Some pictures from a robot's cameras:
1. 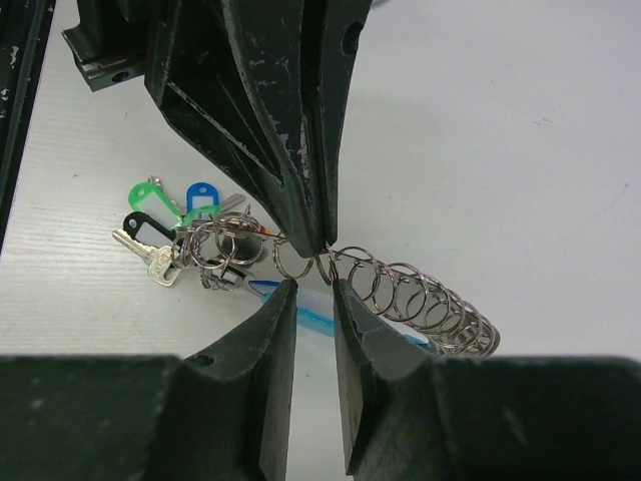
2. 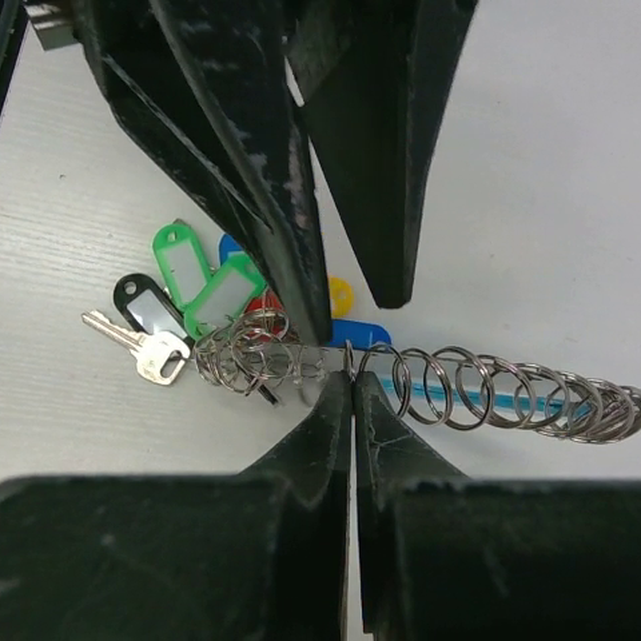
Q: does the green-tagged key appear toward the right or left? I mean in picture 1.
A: left
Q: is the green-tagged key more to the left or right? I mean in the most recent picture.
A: left
